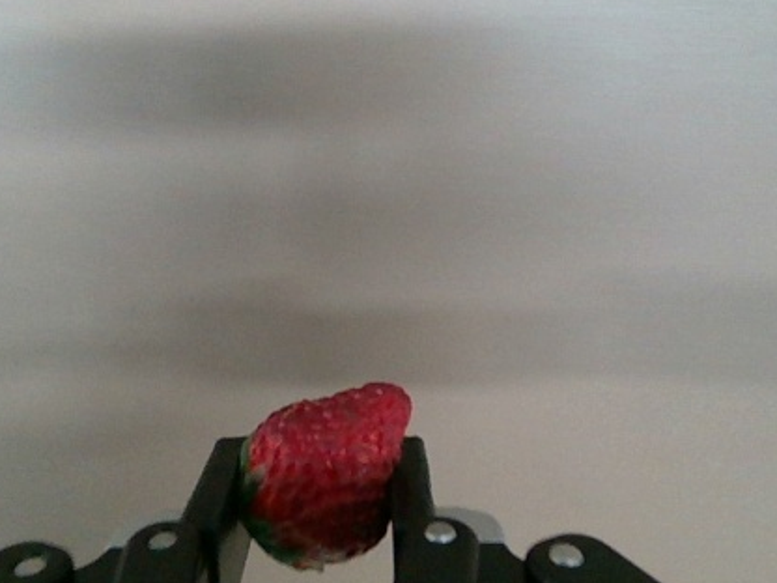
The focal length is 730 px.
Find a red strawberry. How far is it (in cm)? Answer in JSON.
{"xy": [318, 462], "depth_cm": 13.4}
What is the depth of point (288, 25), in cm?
22.4
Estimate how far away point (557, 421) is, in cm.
24.8
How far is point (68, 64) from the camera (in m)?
0.23
